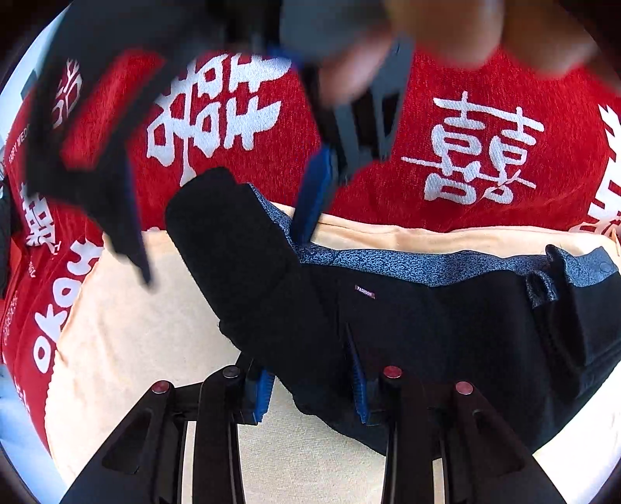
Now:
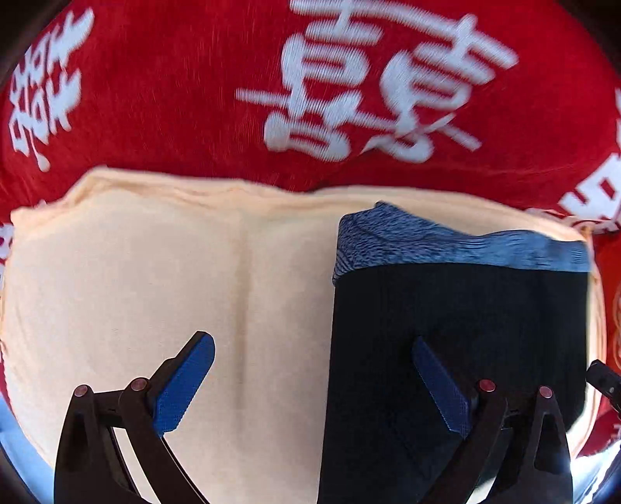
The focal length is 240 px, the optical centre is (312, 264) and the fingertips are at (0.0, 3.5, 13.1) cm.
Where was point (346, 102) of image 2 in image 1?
[474, 165]
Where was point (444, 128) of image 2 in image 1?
[517, 178]
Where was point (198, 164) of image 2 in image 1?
[361, 208]
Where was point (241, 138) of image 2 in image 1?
[406, 189]
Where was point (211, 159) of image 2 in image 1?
[375, 205]
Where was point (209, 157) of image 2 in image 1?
[374, 203]
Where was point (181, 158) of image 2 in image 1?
[348, 202]
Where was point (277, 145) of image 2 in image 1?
[432, 195]
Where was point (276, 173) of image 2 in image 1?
[426, 217]
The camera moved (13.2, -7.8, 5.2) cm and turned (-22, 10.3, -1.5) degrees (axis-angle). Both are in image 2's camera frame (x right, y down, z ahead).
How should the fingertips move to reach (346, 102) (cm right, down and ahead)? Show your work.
Match in image 1: (474, 165)
Lens distortion: too large to triangulate
Depth by eye ~ 13.7 cm
Right of the camera ~ 2.3 cm
Down from the camera ~ -11.2 cm
Offset = (right, down, depth) - fingertips = (2.3, -11.2, 13.7) - (0.0, 3.5, 13.1) = (2.3, -14.7, 0.6) cm
Would the fingertips close on that exact spot? no
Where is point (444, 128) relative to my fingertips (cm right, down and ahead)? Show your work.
Match in image 1: (517, 178)
Lens distortion: too large to triangulate
Depth by eye ~ 14.3 cm
Right of the camera ~ 10.2 cm
Down from the camera ~ -10.5 cm
Offset = (right, down, depth) - fingertips = (10.2, -10.5, 14.3) - (0.0, 3.5, 13.1) = (10.2, -14.0, 1.2) cm
Would the fingertips close on that exact spot? no
